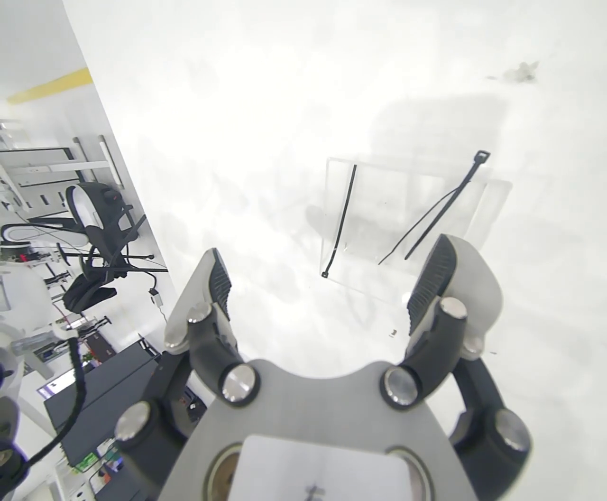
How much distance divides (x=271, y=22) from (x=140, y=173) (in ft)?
1.116

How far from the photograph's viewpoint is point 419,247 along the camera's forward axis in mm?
164

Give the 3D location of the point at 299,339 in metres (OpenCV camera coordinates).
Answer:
(-0.031, 0.147, 0.293)

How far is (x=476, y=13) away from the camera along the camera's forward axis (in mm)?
106

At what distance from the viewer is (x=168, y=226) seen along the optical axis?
0.375 meters

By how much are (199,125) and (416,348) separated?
289 millimetres

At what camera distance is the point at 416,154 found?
0.465 ft

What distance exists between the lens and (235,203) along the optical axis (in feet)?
0.845

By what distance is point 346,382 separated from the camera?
6.1cm

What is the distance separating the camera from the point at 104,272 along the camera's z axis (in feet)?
5.921

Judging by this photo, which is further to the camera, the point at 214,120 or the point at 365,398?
the point at 214,120

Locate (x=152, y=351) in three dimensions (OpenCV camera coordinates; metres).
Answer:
(-3.292, 2.290, 4.123)

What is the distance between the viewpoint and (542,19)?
9.6cm

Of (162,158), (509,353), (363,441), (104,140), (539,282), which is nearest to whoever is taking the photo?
(363,441)

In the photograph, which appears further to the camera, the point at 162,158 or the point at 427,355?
the point at 162,158

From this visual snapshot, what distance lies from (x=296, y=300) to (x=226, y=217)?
140 mm

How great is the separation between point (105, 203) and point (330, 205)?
289.3 centimetres

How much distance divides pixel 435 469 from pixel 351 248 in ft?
0.505

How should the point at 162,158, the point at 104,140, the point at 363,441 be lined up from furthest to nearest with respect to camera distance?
the point at 104,140 > the point at 162,158 > the point at 363,441

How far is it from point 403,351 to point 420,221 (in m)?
0.137

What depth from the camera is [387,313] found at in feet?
0.664

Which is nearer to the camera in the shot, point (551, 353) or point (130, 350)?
point (551, 353)

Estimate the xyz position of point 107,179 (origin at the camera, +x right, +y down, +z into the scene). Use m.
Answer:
(-2.217, -0.570, 2.187)
